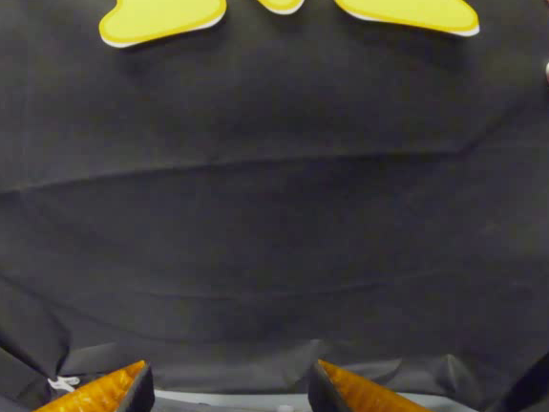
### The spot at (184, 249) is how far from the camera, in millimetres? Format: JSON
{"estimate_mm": 422}

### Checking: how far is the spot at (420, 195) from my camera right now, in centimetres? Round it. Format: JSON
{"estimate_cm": 37}

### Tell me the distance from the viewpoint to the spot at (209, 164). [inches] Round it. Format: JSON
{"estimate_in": 13}

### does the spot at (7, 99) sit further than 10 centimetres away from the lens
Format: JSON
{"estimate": true}

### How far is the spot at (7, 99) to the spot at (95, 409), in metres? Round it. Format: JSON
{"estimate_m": 0.40}

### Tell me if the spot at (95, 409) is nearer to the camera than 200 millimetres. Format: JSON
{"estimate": true}

